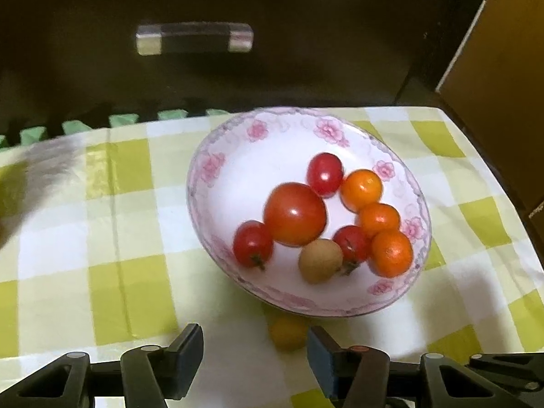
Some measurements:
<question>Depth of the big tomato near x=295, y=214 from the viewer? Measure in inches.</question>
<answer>About 8.6 inches.</answer>
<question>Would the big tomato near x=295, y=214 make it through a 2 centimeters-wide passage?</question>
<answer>no</answer>
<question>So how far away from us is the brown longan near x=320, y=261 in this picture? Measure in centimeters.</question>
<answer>About 21.8 centimeters from the camera.</answer>
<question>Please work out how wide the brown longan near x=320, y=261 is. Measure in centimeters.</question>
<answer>Probably around 3.0 centimeters.</answer>
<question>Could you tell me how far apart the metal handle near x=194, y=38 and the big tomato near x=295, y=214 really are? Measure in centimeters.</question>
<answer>Somewhere around 16.0 centimeters.</answer>
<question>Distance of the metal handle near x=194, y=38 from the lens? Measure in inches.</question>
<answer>Roughly 8.8 inches.</answer>
